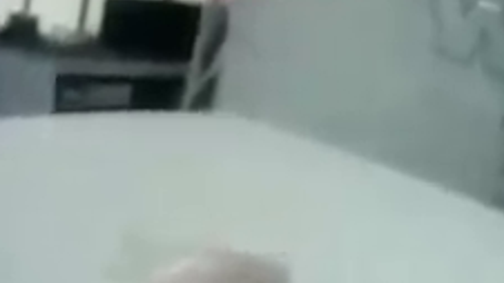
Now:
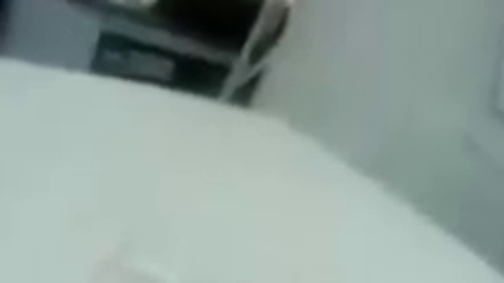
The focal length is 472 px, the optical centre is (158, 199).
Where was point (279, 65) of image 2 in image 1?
[230, 64]
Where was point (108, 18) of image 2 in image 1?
[59, 59]
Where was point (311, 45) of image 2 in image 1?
[255, 38]
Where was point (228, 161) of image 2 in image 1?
[199, 156]
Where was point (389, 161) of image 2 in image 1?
[354, 128]
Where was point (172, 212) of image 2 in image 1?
[163, 201]
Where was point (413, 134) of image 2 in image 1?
[371, 97]
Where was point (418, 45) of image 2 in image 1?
[355, 12]
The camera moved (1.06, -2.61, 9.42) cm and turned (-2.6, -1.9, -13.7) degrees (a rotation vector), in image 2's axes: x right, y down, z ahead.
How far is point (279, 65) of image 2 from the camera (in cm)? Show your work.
In image 1: (230, 64)
Lens distortion: too large to triangulate
Depth by eye ~ 307.9 cm
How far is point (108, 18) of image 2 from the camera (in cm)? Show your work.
In image 1: (59, 59)
Lens distortion: too large to triangulate
Depth by eye ~ 201.2 cm
